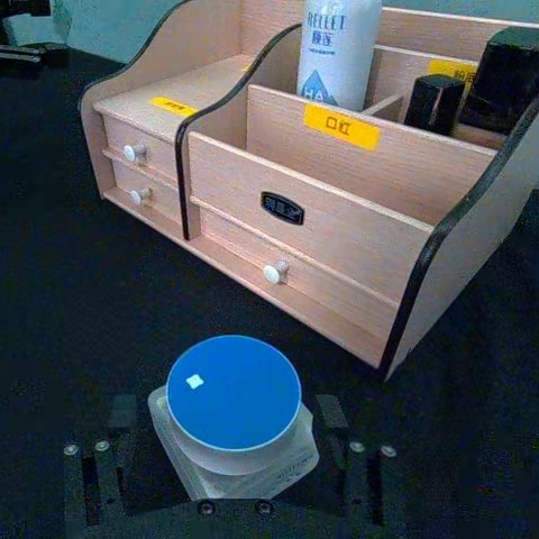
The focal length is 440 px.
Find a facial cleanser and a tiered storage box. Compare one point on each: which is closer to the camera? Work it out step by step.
Facial cleanser: at (337, 46), depth ~ 25.4 cm
Tiered storage box: at (320, 215), depth ~ 22.9 cm
Depths: 22.9 < 25.4
Answer: tiered storage box
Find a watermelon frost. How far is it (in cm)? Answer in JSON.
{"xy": [233, 393], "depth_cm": 17.9}
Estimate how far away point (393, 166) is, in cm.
24.7
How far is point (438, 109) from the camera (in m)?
0.237
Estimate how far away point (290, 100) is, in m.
0.277
